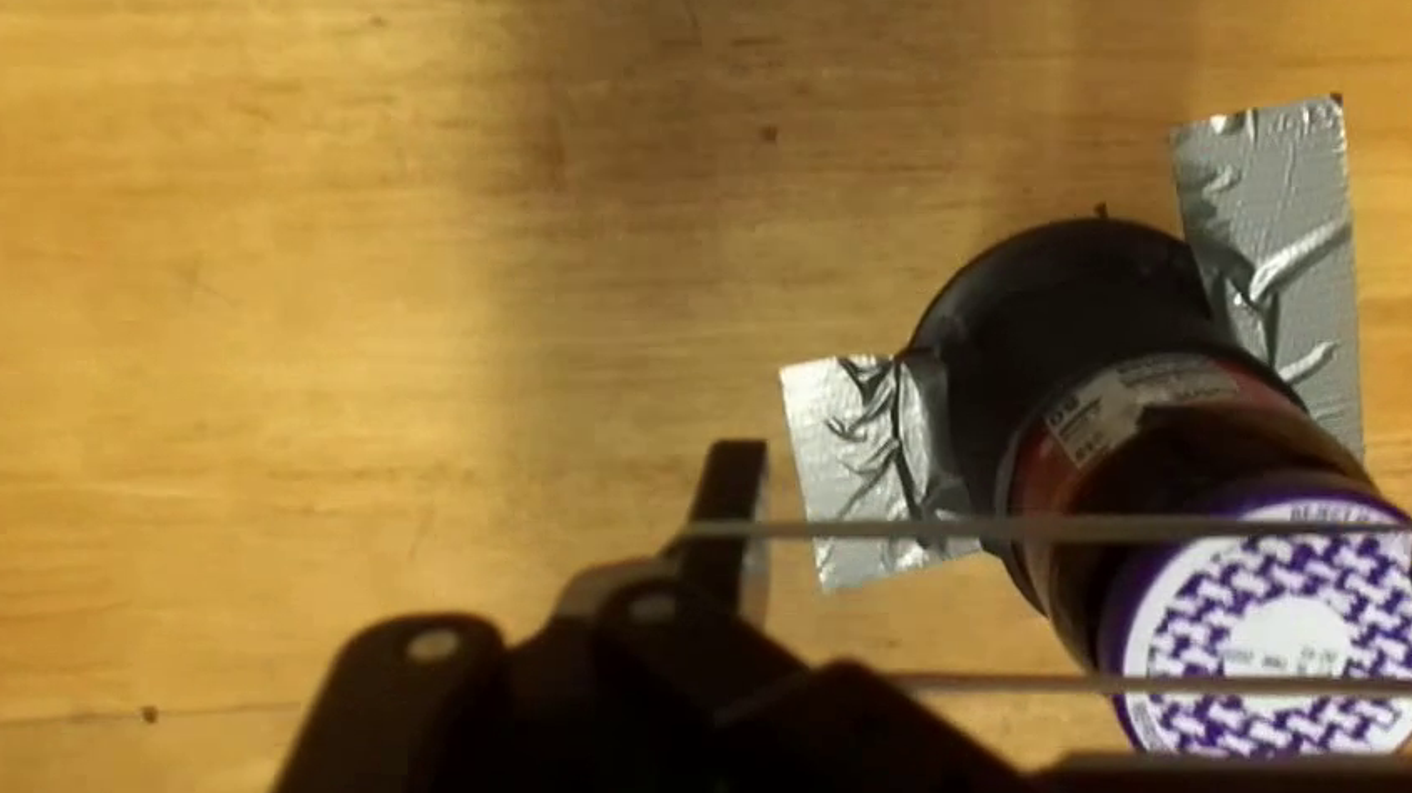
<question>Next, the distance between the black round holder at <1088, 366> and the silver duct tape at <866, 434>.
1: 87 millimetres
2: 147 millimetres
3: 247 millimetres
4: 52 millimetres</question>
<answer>1</answer>
